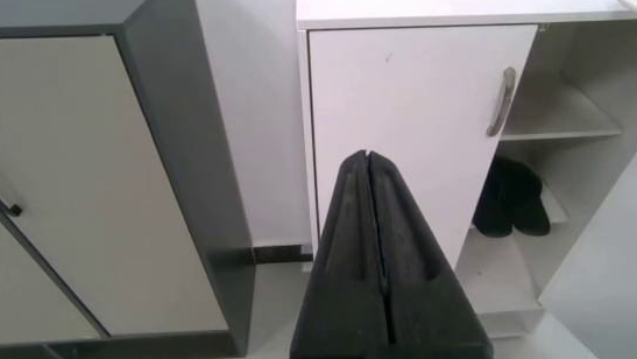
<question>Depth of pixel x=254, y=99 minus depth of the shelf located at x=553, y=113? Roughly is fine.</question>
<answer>~134 millimetres.</answer>
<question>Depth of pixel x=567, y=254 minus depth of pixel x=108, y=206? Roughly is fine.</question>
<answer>~130 millimetres.</answer>
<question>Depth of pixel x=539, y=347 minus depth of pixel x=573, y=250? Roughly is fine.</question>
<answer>~173 millimetres.</answer>
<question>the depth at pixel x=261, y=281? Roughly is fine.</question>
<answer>~948 millimetres.</answer>
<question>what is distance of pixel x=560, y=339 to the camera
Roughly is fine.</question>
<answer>~801 millimetres.</answer>
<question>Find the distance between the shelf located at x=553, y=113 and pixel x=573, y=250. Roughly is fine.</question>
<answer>~242 millimetres.</answer>
